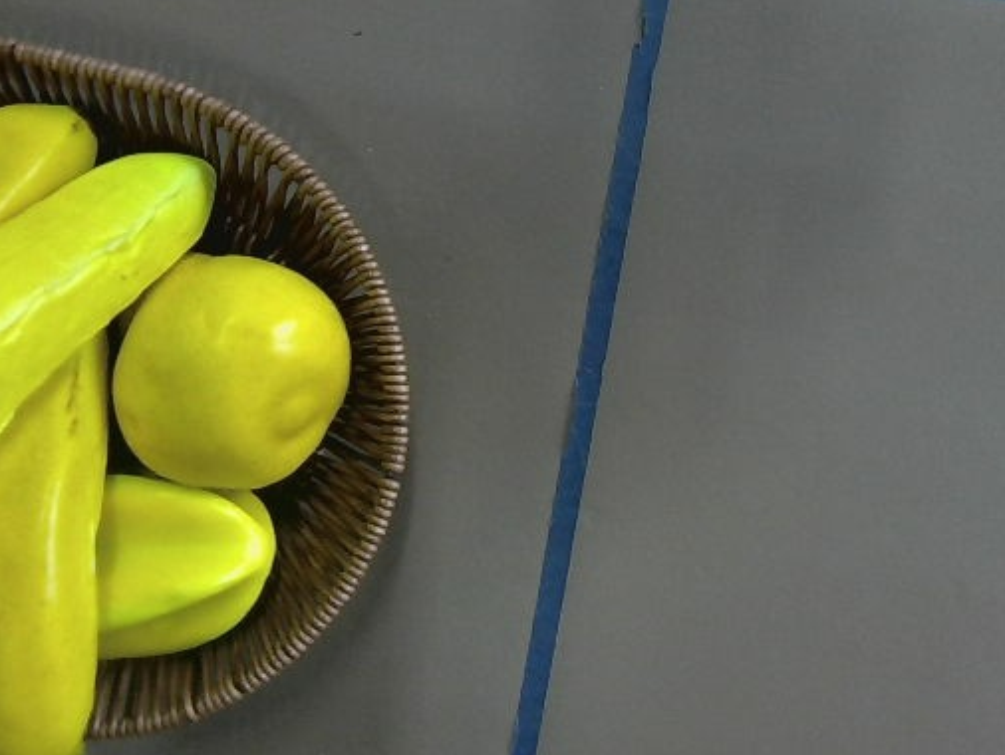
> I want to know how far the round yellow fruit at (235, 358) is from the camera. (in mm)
279
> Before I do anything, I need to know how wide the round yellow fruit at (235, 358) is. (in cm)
7
